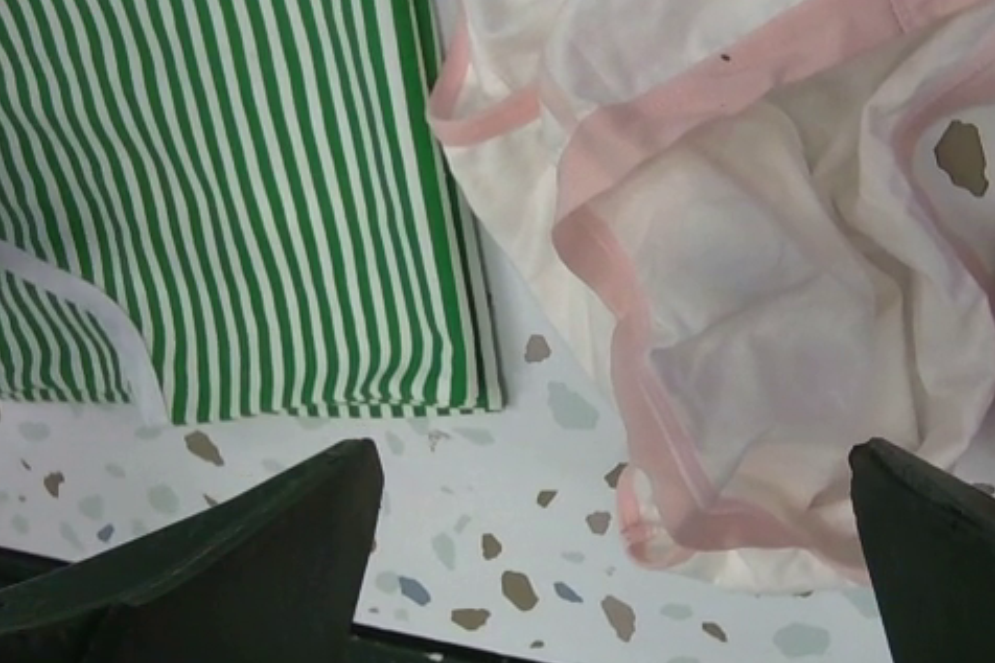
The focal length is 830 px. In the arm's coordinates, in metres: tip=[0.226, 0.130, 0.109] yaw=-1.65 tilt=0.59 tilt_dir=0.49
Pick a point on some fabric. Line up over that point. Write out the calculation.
Fabric: pixel (187, 28)
Where the gripper would land: (680, 360)
Gap right in the picture ≈ -0.173 m
Gap up in the picture ≈ 0.072 m
Picture right, in the arm's axes = (cos(yaw), sin(yaw)) = (cos(-1.65), sin(-1.65)) = (-0.079, -0.997)
Picture up, in the arm's axes = (-sin(yaw), cos(yaw)) = (0.997, -0.079)
Move = gap right × picture right + gap up × picture up = -0.173 × (-0.079, -0.997) + 0.072 × (0.997, -0.079) = (0.085, 0.167) m
New position = tip + move = (0.226, 0.130) + (0.085, 0.167) = (0.311, 0.297) m
Length of the move = √(0.085² + 0.167²) = 0.187 m
Lined up to begin with (within 0.02 m)? 0.187 ≥ 0.02, so no
